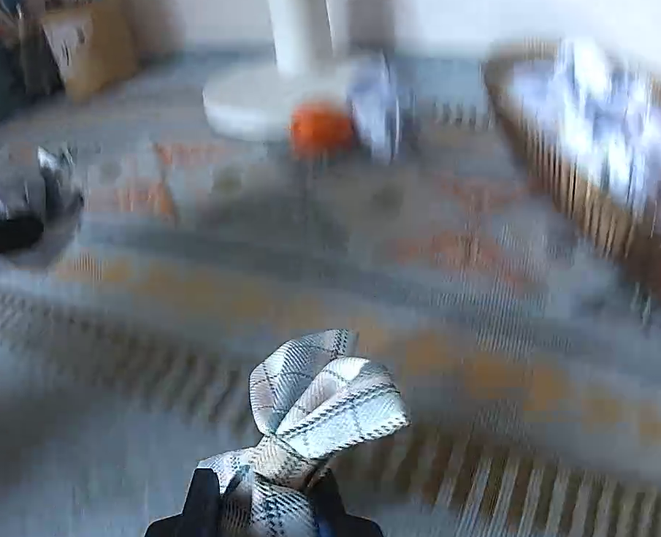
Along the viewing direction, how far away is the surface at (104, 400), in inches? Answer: The camera is 6.5 inches from the surface at (104, 400).
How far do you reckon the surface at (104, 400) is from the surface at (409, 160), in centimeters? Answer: Roughly 22.0 centimeters.
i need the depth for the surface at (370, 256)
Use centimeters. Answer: The depth is 21.7 centimeters.
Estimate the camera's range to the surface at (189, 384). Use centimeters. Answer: 16.9 centimeters or so.
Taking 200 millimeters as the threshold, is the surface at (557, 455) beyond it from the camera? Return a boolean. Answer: False
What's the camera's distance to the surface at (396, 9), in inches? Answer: 15.0 inches.
